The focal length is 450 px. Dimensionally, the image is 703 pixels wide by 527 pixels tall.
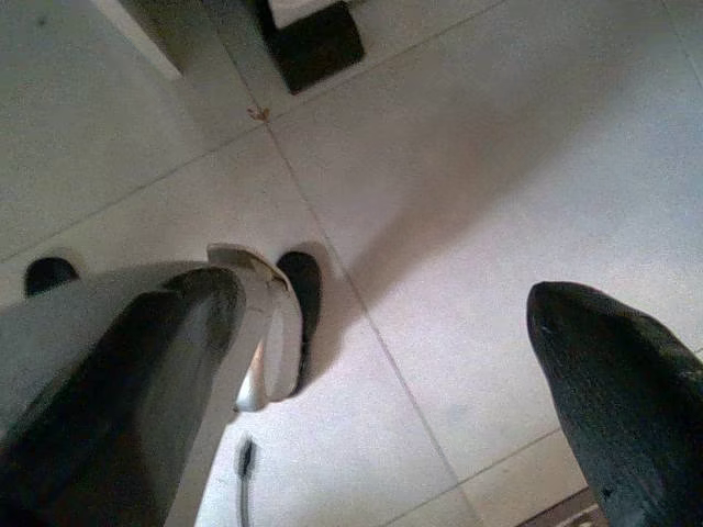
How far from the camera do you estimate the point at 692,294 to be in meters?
0.624

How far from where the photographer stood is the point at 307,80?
0.567 meters

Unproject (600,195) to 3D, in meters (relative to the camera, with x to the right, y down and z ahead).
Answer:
(0.342, -0.086, 0.608)

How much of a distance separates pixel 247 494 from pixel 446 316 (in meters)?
0.376

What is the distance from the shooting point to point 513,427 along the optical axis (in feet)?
2.034

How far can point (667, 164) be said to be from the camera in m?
0.610

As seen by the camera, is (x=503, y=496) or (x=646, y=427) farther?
(x=503, y=496)

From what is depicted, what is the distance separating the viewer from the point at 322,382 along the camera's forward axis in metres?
0.618

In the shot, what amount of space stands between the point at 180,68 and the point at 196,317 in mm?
598

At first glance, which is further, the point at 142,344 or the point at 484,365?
the point at 484,365

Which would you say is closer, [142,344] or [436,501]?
[142,344]

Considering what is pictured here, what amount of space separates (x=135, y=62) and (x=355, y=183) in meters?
0.328

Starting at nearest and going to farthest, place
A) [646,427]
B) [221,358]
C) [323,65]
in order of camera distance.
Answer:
[646,427], [221,358], [323,65]

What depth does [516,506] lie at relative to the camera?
626mm

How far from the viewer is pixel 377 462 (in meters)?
0.624

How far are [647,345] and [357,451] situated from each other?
61.4 cm

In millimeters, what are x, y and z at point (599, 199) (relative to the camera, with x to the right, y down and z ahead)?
(340, -81, 608)

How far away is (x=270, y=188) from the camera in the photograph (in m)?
0.595

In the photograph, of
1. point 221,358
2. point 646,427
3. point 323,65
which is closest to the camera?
point 646,427

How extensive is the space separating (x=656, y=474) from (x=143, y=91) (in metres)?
0.659

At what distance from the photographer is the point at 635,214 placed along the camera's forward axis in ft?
2.007

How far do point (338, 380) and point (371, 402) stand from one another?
55mm

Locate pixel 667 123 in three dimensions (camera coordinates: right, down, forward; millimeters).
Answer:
(433, -185, 608)
